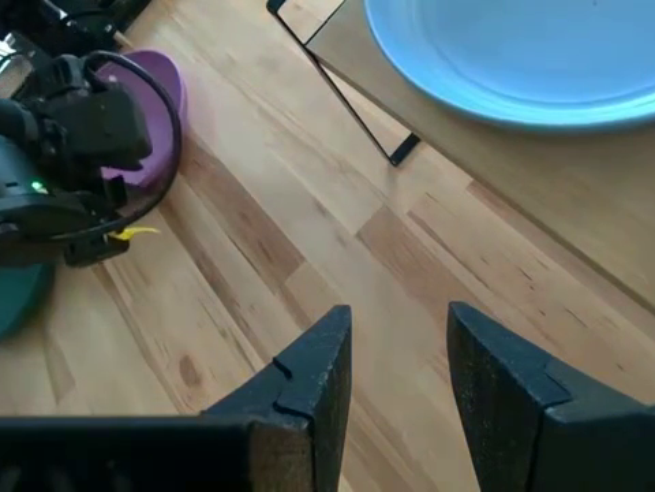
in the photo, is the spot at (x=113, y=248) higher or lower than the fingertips higher
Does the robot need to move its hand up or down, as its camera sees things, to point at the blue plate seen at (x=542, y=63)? up
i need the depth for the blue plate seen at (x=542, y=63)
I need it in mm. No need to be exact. 192
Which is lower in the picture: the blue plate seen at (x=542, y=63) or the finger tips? the finger tips
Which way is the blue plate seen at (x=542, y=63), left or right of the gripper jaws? right
